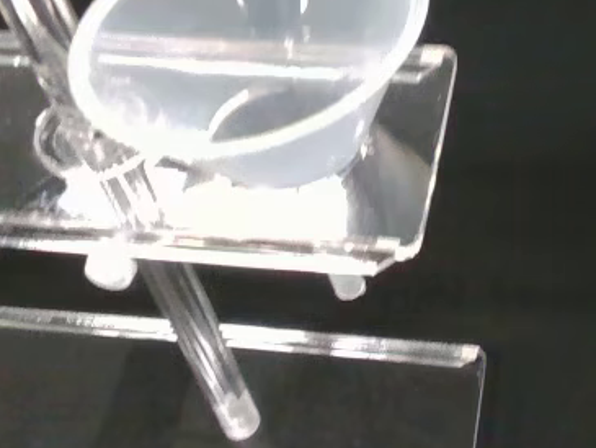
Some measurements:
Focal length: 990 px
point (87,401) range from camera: 45.1 centimeters
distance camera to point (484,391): 41.9 centimeters
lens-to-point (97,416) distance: 44.5 centimeters
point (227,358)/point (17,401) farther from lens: Point (17,401)
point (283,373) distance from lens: 44.2 centimeters
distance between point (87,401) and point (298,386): 9.4 centimeters
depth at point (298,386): 43.6 centimeters
